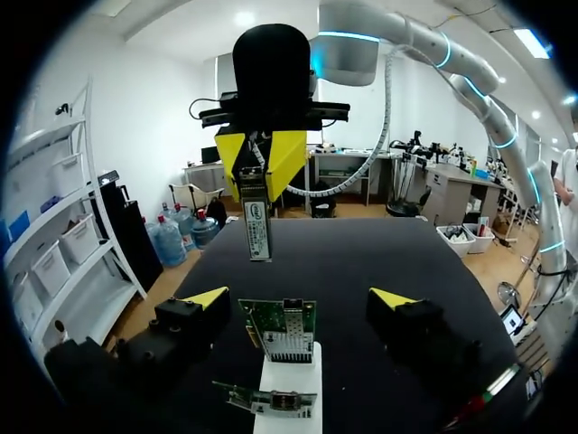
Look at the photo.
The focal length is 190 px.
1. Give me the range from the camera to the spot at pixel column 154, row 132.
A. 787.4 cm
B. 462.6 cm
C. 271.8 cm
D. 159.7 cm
D
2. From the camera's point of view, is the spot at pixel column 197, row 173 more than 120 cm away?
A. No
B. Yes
B
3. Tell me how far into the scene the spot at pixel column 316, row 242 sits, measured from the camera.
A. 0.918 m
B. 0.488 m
B
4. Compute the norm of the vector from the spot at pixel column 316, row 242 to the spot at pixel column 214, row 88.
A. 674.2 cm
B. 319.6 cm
B
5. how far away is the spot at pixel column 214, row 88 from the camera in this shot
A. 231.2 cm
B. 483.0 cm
A
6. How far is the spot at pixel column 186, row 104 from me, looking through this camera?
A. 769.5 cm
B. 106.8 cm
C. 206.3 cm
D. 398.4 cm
C
